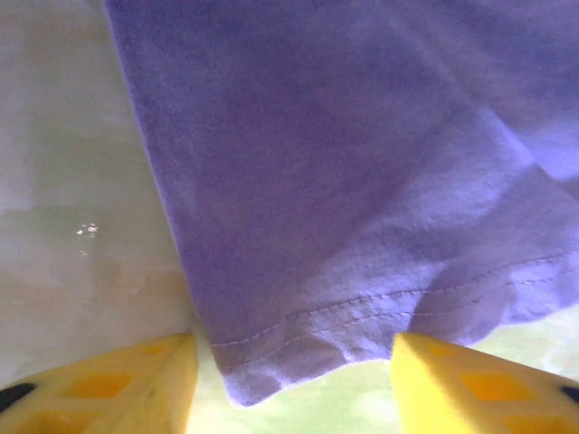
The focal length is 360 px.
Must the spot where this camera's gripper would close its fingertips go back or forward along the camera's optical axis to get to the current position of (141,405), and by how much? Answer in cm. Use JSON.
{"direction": "back", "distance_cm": 3.5}

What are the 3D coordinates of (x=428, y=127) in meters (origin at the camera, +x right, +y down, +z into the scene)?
(0.032, -0.020, 0.081)

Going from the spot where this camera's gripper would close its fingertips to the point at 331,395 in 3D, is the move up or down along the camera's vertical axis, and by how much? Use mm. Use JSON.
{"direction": "down", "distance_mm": 24}

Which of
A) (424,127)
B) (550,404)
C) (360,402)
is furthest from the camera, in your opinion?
(360,402)

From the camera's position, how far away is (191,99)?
0.070 metres

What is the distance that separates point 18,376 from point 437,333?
0.353 ft

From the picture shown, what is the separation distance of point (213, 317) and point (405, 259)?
0.050m

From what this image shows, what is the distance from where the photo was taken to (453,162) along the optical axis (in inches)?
3.30

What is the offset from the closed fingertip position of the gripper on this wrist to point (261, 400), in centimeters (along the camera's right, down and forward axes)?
(-0.9, 2.2, 0.4)

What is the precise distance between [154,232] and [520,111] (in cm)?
8.9

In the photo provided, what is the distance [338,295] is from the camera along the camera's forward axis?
0.089 m

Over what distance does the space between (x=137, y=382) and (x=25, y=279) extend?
0.037 m

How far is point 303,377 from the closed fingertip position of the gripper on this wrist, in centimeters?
1.4

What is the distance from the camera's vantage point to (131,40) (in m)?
0.065

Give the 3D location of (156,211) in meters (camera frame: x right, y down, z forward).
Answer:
(-0.029, -0.001, 0.077)

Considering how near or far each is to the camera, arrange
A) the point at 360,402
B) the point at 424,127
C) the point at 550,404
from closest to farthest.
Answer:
the point at 550,404, the point at 424,127, the point at 360,402

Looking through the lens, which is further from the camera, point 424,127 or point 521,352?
point 521,352

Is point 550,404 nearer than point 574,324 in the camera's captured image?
Yes

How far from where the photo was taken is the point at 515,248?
0.305 feet

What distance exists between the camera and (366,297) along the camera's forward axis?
91mm

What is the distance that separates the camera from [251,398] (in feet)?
0.321

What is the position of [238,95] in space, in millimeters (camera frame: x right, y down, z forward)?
(-10, -25, 72)

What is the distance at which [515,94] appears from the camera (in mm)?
81

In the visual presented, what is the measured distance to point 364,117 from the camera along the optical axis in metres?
0.078

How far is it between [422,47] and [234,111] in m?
0.042
